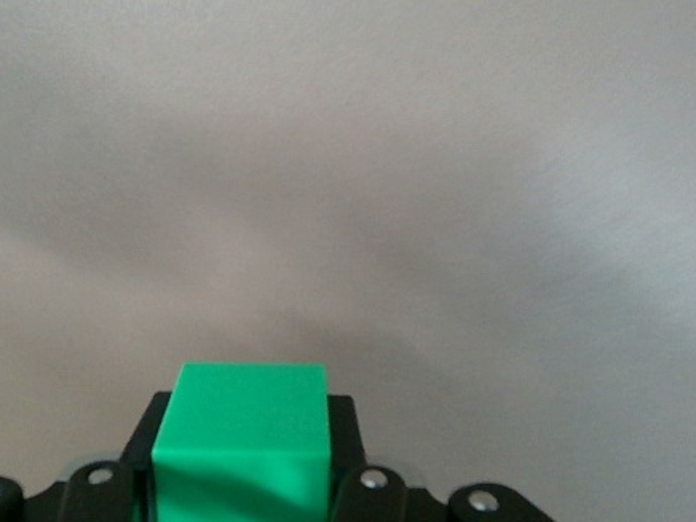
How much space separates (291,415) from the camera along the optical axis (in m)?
0.129

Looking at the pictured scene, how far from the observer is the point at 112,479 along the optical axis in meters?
0.116

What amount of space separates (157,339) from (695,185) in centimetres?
21.0

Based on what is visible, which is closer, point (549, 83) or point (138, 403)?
point (549, 83)

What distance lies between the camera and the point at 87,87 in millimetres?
211

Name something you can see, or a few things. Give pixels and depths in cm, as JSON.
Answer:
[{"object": "bright green cube", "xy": [241, 492], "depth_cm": 11.9}]

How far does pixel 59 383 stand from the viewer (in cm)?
24.6

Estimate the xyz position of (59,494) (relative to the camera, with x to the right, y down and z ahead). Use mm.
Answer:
(-56, 45, 117)

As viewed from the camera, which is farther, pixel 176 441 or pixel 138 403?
pixel 138 403

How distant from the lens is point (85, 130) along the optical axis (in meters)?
0.216

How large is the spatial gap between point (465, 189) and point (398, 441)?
108 mm

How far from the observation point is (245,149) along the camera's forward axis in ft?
0.725

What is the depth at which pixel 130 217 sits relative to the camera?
0.227 meters

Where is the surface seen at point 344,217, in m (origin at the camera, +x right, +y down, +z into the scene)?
(-0.002, -0.016, 0.231)

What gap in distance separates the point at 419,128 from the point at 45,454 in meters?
0.204

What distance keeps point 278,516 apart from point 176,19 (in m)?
0.163

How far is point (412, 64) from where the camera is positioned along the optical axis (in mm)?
214
